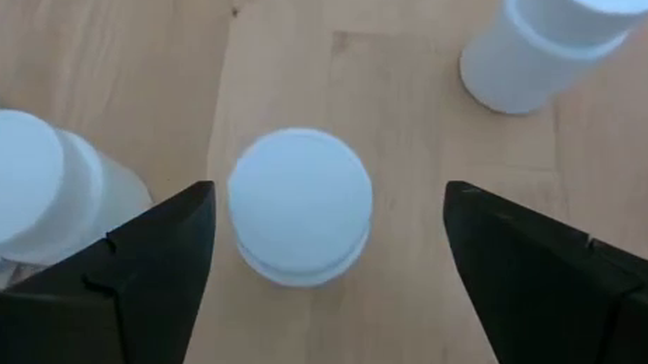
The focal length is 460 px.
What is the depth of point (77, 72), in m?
0.22
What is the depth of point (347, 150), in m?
0.12
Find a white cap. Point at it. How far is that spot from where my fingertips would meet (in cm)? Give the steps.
Where the fingertips would meet: at (327, 199), depth ≈ 10.9 cm
White cap: at (299, 179), depth ≈ 11.8 cm
Forward = object depth - fingertip depth = 11.8 - 10.9 = 0.9 cm
Right of the fingertips ≈ -0.6 cm
Down from the fingertips ≈ -0.3 cm
Distance = √(forward² + right² + down²) = √(0.9² + (-0.6)² + (-0.3)²) = 1.1 cm
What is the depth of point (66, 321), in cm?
4.7
